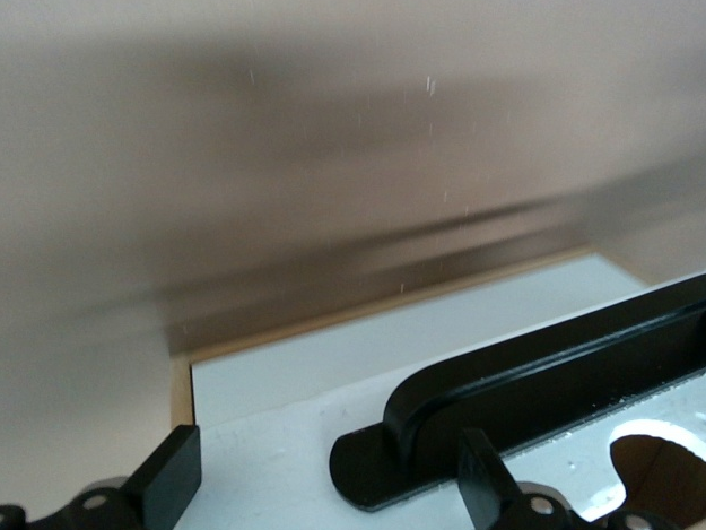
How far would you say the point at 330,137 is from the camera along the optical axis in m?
0.247

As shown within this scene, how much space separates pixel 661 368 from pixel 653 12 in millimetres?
234

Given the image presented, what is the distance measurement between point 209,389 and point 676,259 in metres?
0.471

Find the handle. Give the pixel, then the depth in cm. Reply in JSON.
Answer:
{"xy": [534, 383], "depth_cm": 17.8}

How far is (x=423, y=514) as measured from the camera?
0.177m

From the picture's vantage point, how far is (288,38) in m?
0.214

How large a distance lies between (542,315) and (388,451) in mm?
180

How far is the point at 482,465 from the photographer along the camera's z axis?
120 mm

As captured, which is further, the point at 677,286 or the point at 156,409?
the point at 156,409

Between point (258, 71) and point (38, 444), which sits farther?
point (38, 444)

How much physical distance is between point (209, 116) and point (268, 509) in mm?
185

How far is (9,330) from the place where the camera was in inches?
9.31

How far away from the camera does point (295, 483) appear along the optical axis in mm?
194

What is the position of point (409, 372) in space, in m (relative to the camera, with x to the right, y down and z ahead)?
(0.035, 0.066, 0.268)

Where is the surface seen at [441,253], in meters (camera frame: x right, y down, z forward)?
(0.065, -0.008, 0.325)

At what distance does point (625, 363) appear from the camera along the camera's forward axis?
0.645 feet

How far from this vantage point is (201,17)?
0.646 ft
